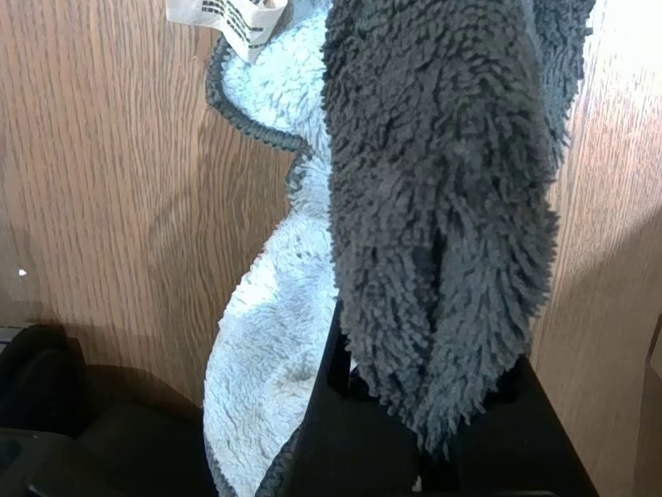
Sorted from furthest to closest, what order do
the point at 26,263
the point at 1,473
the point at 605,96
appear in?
the point at 26,263 > the point at 605,96 > the point at 1,473

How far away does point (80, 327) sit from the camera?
545mm

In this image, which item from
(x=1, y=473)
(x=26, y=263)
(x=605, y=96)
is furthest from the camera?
(x=26, y=263)

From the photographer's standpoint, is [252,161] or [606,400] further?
[606,400]

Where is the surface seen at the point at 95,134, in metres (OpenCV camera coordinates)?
(-0.200, -0.098, 0.467)

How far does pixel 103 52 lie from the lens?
1.442 ft

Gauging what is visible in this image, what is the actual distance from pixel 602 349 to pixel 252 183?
389mm

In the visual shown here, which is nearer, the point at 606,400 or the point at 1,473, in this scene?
the point at 1,473

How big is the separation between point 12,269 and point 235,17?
0.48 meters

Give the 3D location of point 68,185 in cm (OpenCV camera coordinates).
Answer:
(-23.3, -5.6, 48.6)

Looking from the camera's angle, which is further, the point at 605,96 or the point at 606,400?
the point at 606,400

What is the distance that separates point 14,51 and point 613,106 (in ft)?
1.62

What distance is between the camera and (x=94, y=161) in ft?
1.56

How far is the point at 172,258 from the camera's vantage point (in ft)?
1.67

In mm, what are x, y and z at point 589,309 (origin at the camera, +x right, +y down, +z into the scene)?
(255, 59, 514)

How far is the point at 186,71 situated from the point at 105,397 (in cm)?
35.3

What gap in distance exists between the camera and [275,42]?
14.3 centimetres

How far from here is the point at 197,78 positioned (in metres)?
0.44

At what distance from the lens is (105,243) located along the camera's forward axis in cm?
50.7

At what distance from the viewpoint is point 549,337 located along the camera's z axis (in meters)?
0.53

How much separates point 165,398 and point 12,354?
0.16m

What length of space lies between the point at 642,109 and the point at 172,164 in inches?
15.93

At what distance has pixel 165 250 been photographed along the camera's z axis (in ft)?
1.66
